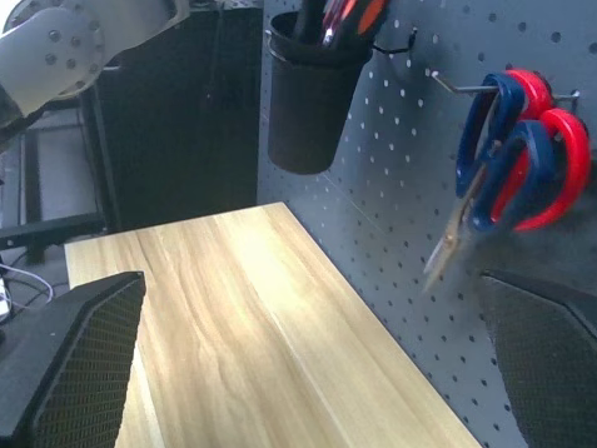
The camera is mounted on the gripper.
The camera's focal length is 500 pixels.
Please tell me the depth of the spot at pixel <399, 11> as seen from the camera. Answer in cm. Its depth is about 38 cm.
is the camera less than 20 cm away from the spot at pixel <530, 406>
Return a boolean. True
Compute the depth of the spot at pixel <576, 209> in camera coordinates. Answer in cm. Close to 28 cm.
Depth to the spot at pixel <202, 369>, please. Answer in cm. 43 cm, roughly.
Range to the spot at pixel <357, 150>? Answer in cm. About 48 cm.
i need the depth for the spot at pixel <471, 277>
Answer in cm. About 36 cm.
